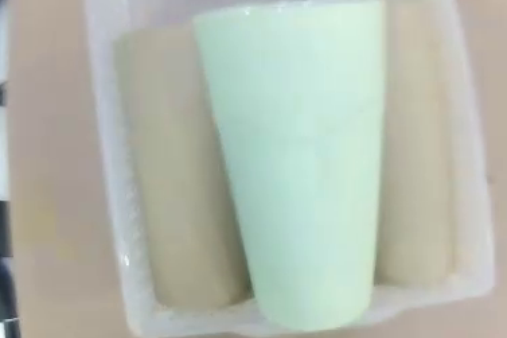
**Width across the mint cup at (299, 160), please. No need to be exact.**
7 centimeters

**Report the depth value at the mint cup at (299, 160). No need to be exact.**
19 centimeters

